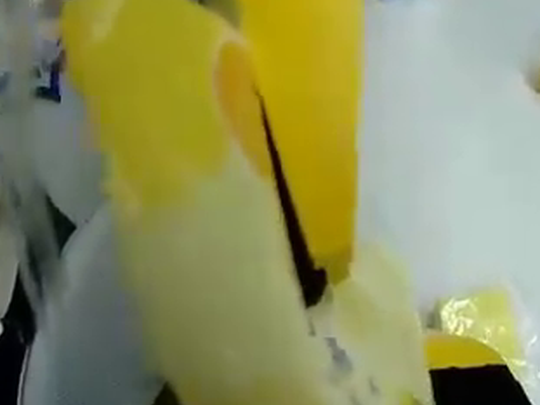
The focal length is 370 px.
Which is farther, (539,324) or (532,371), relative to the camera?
(539,324)

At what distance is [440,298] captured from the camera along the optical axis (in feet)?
1.143

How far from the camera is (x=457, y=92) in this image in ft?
1.858

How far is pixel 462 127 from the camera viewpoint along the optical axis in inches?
19.88

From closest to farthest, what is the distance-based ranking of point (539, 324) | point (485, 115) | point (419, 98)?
point (539, 324)
point (485, 115)
point (419, 98)

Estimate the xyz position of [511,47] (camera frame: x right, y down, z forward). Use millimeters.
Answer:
(527, -345, 633)

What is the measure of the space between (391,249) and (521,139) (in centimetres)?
28.7

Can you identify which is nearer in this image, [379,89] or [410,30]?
[379,89]

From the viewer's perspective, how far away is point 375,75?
657 mm

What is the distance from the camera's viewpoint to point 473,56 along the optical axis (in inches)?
25.10

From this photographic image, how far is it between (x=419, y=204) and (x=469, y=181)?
0.082 metres

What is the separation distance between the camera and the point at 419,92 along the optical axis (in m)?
0.587

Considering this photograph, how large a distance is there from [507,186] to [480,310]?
0.696 feet

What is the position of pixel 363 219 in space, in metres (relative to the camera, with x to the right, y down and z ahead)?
(0.114, 0.022, 0.440)

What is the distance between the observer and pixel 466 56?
2.101ft

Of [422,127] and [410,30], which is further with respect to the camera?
[410,30]

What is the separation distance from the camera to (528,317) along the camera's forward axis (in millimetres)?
299

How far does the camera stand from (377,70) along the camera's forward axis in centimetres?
66.6

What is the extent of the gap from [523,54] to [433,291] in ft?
2.008

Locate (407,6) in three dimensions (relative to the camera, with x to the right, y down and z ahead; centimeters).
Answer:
(37.3, -56.1, 88.2)

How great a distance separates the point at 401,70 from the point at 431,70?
60 millimetres

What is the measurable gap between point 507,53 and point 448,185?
0.446 metres

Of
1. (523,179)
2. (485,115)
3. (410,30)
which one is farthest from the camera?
(410,30)
